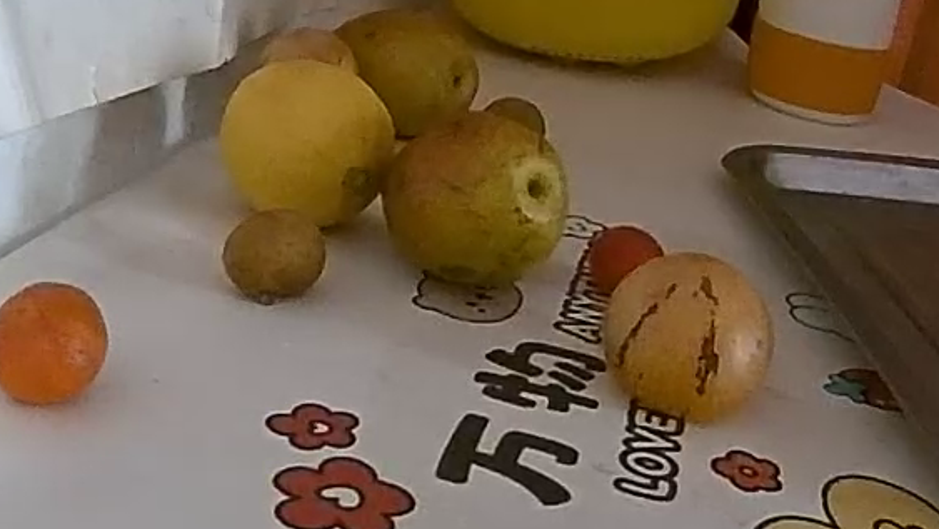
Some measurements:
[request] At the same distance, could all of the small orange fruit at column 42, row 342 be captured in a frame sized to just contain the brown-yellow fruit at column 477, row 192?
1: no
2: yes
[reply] 2: yes
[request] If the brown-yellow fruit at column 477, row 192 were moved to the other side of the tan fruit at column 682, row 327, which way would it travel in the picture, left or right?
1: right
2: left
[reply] 1: right
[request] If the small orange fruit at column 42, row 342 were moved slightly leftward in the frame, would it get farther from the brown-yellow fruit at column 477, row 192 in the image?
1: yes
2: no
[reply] 1: yes
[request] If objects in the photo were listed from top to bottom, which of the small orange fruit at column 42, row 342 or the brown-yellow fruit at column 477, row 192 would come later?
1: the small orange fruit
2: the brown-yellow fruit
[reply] 1: the small orange fruit
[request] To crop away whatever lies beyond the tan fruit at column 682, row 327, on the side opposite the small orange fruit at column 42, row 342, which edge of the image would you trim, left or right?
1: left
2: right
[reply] 2: right
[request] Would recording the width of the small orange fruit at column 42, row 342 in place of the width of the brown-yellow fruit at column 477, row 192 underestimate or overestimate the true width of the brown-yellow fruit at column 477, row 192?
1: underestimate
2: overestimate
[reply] 1: underestimate
